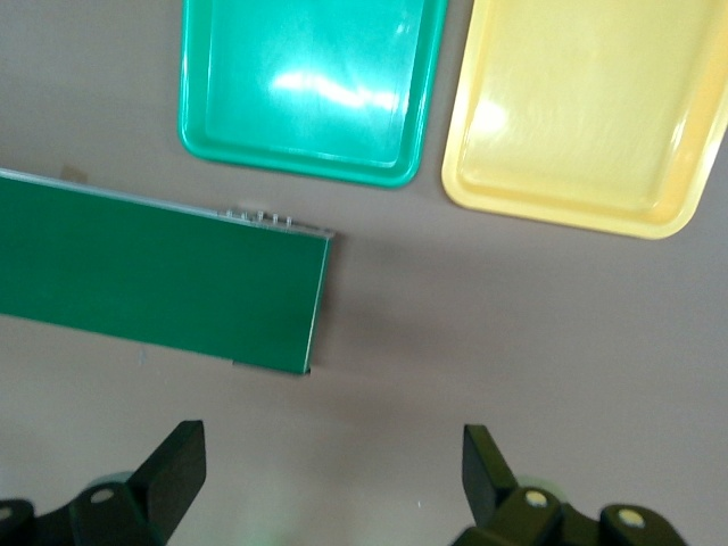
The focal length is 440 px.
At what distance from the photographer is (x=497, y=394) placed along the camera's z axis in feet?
1.77

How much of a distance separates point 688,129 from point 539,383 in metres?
0.32

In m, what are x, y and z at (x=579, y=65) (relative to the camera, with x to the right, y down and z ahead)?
(0.214, -0.211, 0.440)

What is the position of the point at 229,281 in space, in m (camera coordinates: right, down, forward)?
(-0.138, 0.007, 0.441)

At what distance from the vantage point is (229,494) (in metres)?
0.59

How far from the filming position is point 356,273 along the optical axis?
0.51 meters

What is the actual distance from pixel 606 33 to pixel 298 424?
555mm

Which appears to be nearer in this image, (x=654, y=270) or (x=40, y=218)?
(x=40, y=218)

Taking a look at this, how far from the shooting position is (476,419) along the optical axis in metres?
0.55

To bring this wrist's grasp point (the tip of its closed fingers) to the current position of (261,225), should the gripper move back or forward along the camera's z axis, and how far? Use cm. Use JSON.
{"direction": "forward", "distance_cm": 26.4}

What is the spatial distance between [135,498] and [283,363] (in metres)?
0.35

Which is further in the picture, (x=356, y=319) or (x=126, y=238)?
(x=356, y=319)

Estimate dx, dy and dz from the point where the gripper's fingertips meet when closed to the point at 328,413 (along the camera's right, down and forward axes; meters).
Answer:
(-0.038, 0.116, 0.392)

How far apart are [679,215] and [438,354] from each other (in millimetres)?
296

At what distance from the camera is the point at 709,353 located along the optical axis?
51.3cm

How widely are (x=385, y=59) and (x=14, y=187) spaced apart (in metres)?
0.39

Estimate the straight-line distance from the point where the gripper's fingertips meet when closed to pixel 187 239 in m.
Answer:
0.33

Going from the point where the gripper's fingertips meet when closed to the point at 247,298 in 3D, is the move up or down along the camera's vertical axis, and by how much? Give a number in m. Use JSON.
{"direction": "up", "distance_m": 0.036}

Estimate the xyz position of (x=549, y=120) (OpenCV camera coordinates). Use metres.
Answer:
(0.190, -0.161, 0.455)

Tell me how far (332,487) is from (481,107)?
50.3 centimetres

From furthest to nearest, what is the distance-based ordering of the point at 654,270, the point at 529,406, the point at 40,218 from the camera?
the point at 529,406 → the point at 654,270 → the point at 40,218

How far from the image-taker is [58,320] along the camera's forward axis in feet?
1.50

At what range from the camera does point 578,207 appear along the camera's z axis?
46.7cm

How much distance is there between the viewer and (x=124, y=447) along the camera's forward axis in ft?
1.92

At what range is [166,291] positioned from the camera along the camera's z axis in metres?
0.45

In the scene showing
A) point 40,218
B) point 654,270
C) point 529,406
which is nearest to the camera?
point 40,218

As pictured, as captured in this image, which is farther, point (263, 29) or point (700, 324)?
point (700, 324)
